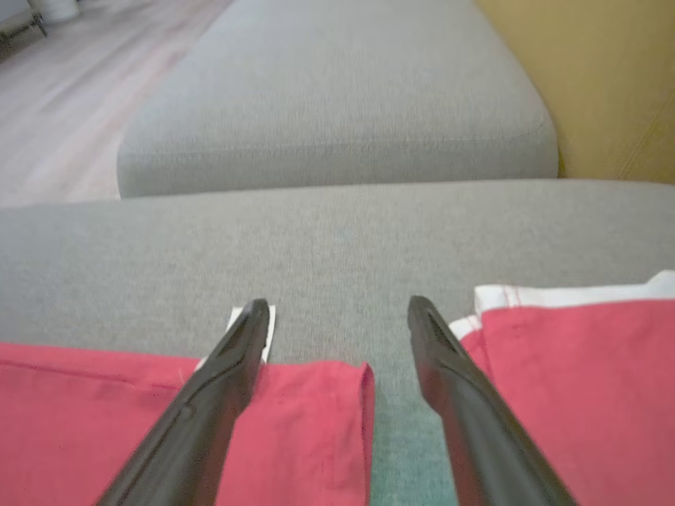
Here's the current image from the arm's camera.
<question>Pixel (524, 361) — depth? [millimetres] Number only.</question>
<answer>132</answer>
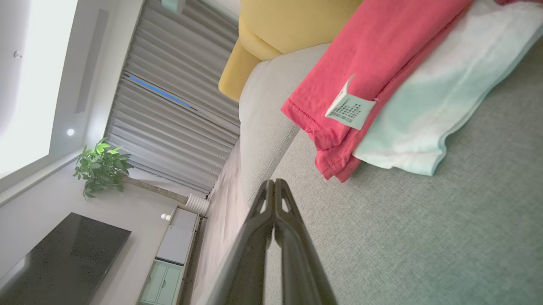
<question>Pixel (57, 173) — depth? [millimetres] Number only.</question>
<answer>2784</answer>
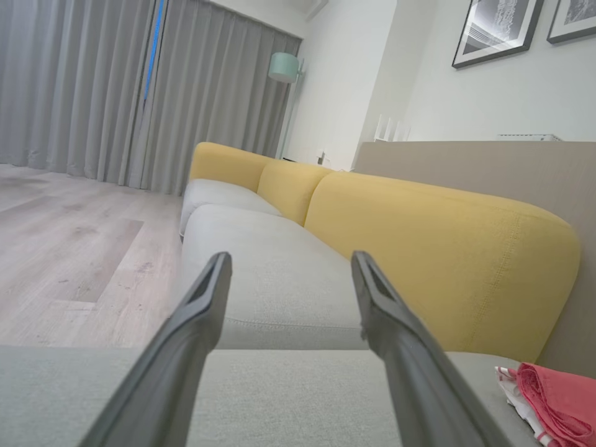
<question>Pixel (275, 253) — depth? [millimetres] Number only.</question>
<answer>856</answer>
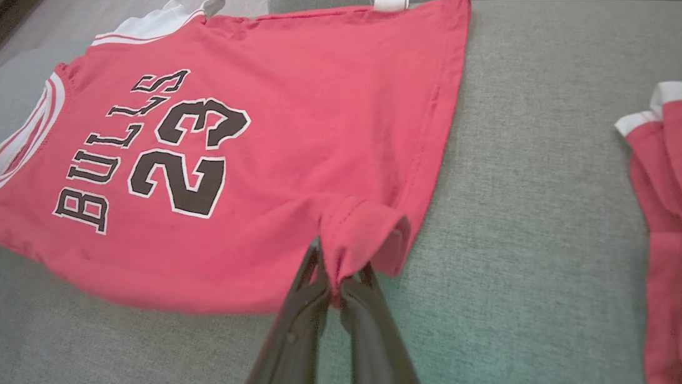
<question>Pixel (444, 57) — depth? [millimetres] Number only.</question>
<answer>222</answer>
